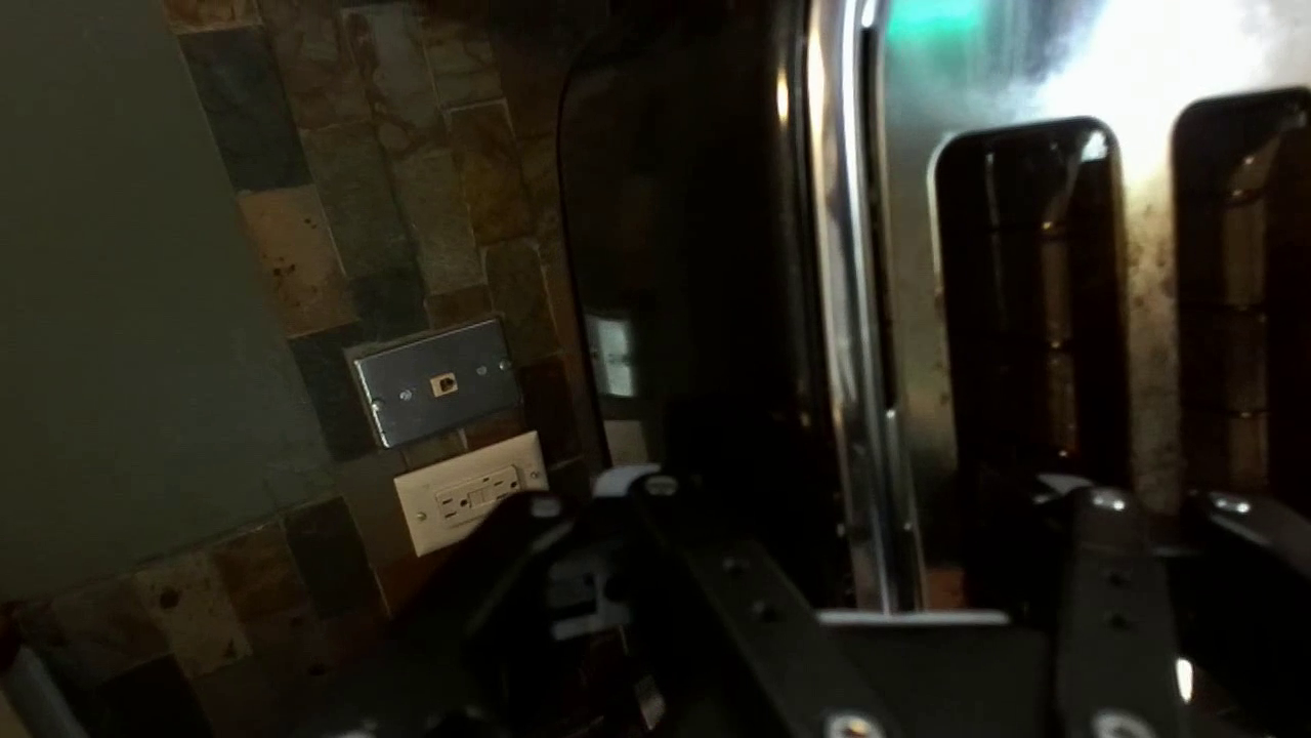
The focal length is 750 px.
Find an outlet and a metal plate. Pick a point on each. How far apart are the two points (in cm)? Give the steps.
Outlet: at (470, 493), depth ≈ 62.6 cm
Metal plate: at (436, 383), depth ≈ 59.0 cm
Offset in the image plane ≈ 9.4 cm
Depth offset = 62.6 - 59.0 = 3.6 cm
Total distance = sqrt(offset in the image plane^2 + depth offset^2) = sqrt(9.4^2 + 3.6^2) = 10.1 cm
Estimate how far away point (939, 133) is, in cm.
12.8
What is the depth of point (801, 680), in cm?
7.5
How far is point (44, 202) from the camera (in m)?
0.454
